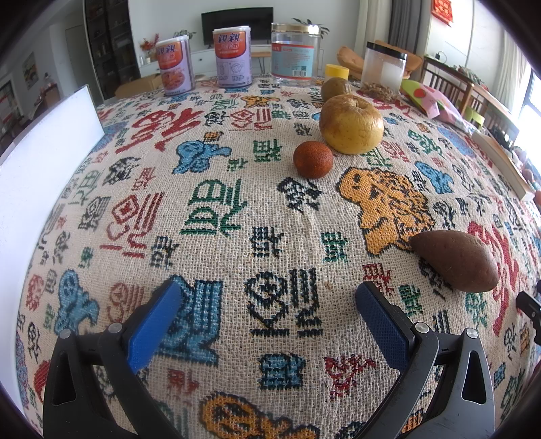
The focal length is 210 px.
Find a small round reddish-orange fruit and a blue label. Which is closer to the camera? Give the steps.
Small round reddish-orange fruit: pixel (312, 159), depth ≈ 15.0 cm
Blue label: pixel (294, 53), depth ≈ 26.8 cm
Compare the depths: 15.0 < 26.8
Closer: small round reddish-orange fruit
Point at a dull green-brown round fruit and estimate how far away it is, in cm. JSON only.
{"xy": [335, 89], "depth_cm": 24.0}
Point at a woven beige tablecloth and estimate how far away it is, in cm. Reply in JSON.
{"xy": [236, 209], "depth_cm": 14.8}
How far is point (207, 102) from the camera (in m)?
0.277
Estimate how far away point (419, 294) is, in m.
0.105
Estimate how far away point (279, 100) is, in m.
0.270
